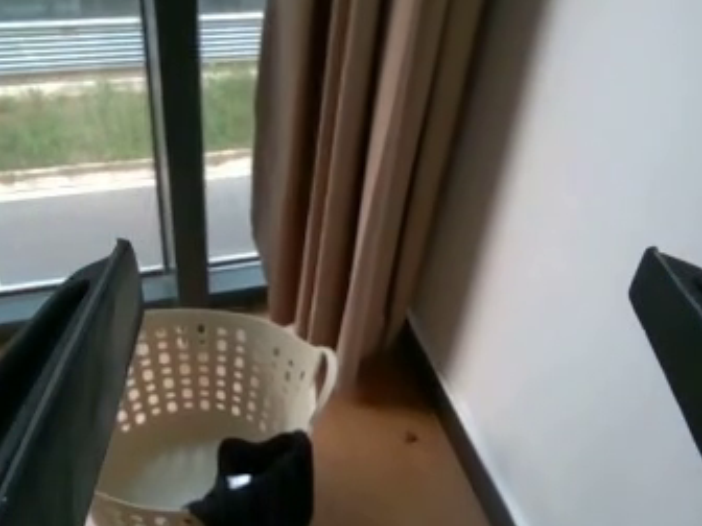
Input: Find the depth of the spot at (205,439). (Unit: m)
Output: 1.267 m.
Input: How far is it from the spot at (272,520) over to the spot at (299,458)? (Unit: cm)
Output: 10.6 cm.
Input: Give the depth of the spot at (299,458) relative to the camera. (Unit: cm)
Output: 106.2 cm.
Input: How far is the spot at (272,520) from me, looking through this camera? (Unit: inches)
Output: 40.7 in.
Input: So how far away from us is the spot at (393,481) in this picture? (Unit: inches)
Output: 52.8 in.
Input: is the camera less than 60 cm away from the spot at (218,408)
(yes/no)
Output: No.
